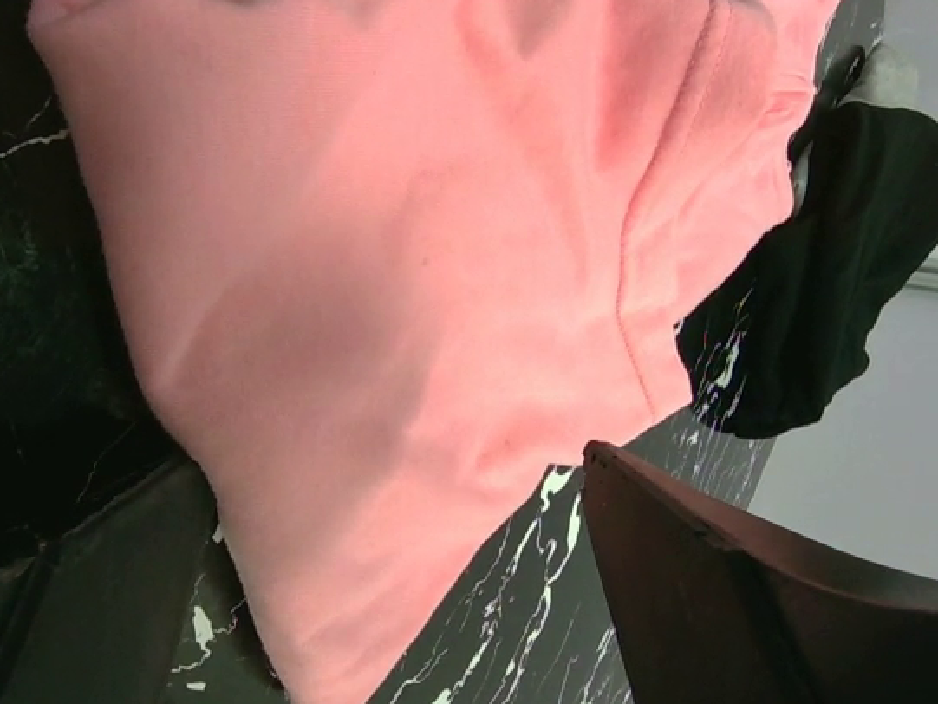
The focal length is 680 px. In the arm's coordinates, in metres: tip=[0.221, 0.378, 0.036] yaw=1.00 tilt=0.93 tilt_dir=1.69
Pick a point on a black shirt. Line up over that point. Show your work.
Black shirt: at (840, 260)
Going straight down, the gripper lands at: (349, 443)
Offset right in the picture ≈ 0.417 m
Offset up in the picture ≈ -0.011 m (measured parallel to the ground, though from here the point appears above the landing spot)
Picture right, in the arm's axes = (cos(yaw), sin(yaw)) = (cos(1.00), sin(1.00)) = (0.540, 0.841)
Picture up, in the arm's axes = (-sin(yaw), cos(yaw)) = (-0.841, 0.540)
Move = offset right · picture right + offset up · picture up = 0.417 · (0.540, 0.841) + (-0.011) · (-0.841, 0.540) = (0.234, 0.345) m
Goal = tip + move = (0.221, 0.378) + (0.234, 0.345) = (0.455, 0.723) m
Length of the move = √(0.234² + 0.345²) = 0.417 m
Lined up already (within 0.02 m)? 0.417 ≥ 0.02, so no
